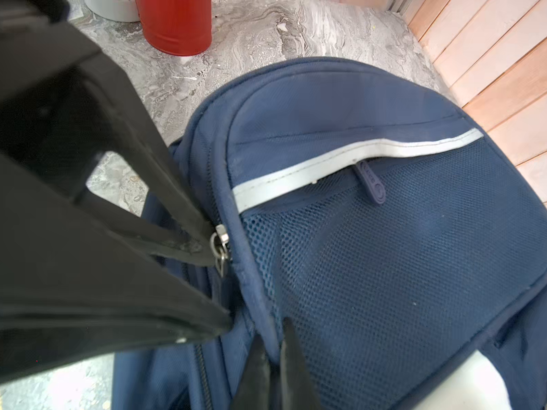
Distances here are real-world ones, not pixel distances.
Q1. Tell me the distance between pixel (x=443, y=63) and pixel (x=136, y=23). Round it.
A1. Around 56 cm, point to point.

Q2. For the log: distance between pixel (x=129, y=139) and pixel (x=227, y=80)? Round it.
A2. That's roughly 28 cm.

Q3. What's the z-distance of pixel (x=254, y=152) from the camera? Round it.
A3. 11 cm, roughly.

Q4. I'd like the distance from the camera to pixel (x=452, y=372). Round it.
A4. Roughly 11 cm from the viewpoint.

